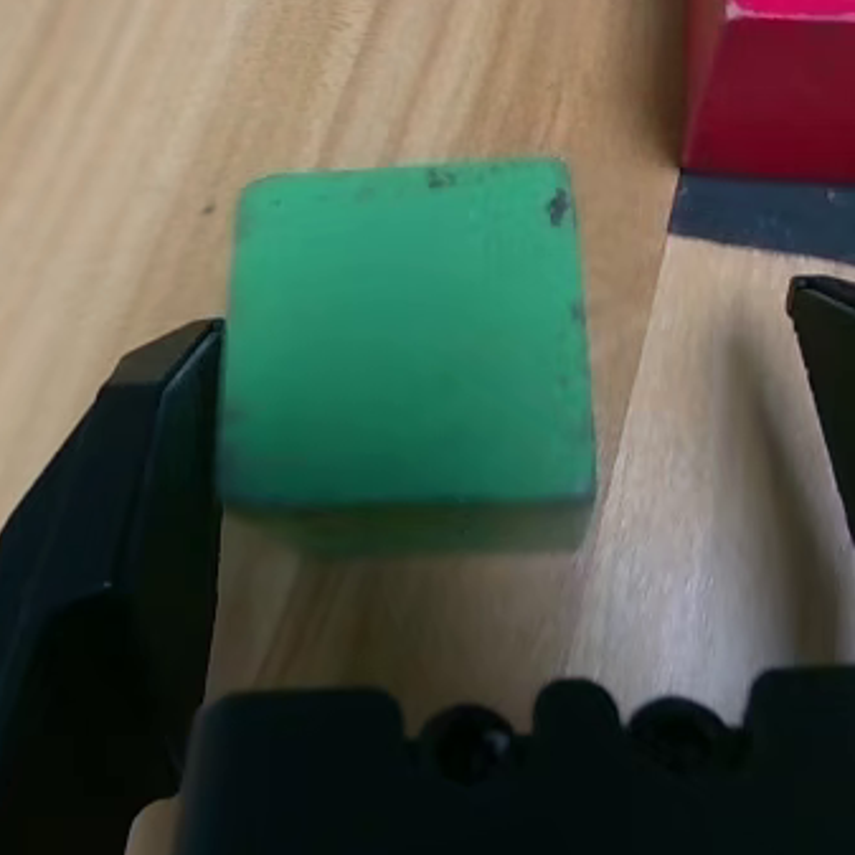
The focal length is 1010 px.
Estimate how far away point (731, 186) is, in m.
0.16
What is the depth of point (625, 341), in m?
0.15
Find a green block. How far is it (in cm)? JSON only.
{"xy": [409, 346], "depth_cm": 11.3}
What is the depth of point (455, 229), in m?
0.12
